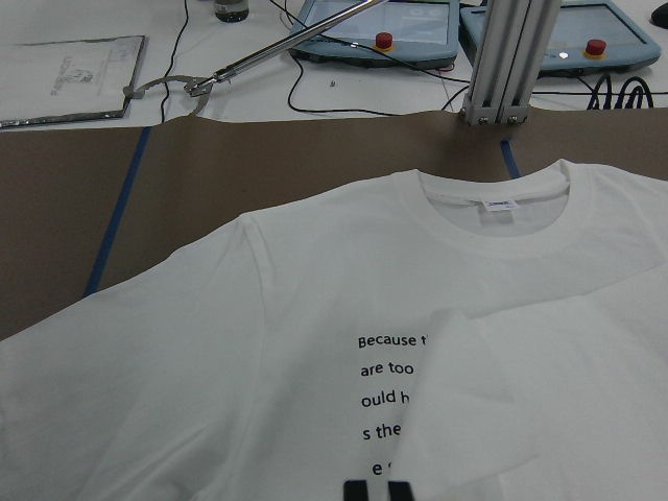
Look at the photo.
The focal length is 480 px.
The camera sees pixel (530, 371) at a depth of 0.35m.
When pixel (605, 140) and pixel (346, 82) are compared by distance to the camera, the closer is pixel (605, 140).
The estimated depth of pixel (365, 52) from the camera is 0.81m.
